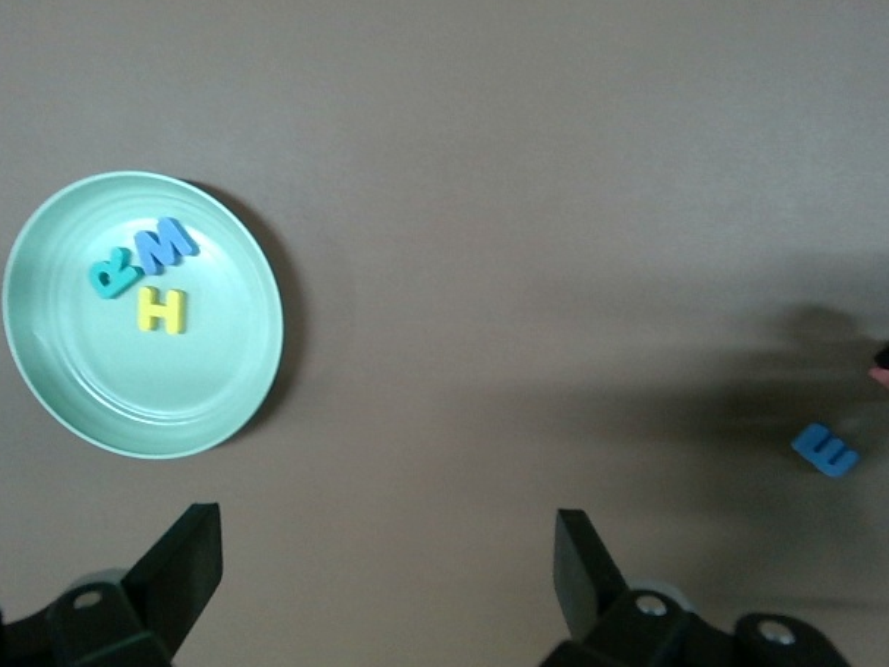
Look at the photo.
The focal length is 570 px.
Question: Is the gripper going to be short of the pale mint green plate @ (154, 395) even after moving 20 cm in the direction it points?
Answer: Yes

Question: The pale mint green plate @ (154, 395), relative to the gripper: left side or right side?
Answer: Looks like left.

